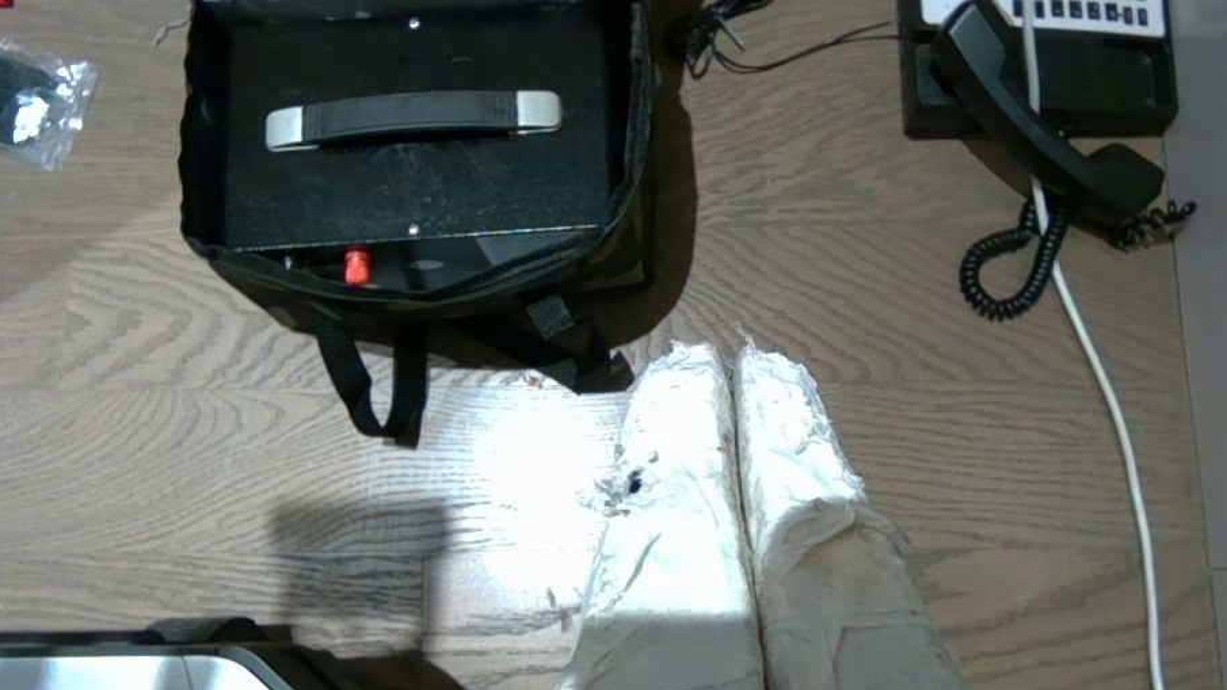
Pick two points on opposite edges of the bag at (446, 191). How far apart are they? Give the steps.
True span ≈ 30.9 cm
Edge pixels: (182, 191), (648, 191)
Apparent span = 648 - 182 = 466 px
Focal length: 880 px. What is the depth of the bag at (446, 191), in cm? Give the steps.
Distance from the camera = focal length × true span / apparent span = 880 × 30.9 / 466 = 58.4 cm
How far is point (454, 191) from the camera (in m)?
0.58
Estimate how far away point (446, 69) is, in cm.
59.5
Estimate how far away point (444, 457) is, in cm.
70.4
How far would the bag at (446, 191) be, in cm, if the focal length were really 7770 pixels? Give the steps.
Distance from the camera = focal length × true span / apparent span = 7770 × 30.9 / 466 = 515.2 cm
